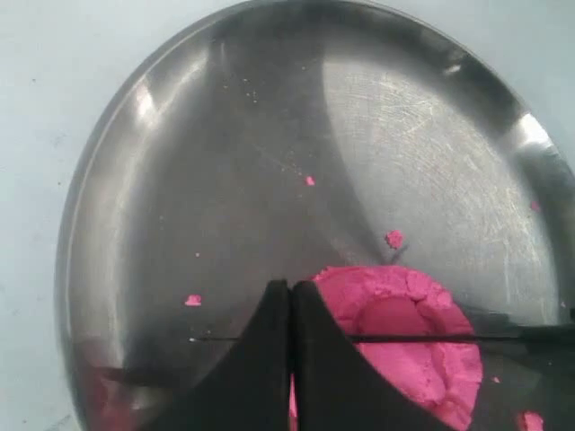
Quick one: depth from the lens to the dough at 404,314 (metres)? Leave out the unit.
0.157
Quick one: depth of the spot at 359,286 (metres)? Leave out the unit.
0.156
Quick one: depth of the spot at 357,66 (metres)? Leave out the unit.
0.224
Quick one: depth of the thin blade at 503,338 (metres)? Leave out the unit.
0.211
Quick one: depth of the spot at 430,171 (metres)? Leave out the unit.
0.224
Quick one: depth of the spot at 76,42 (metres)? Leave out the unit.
0.175
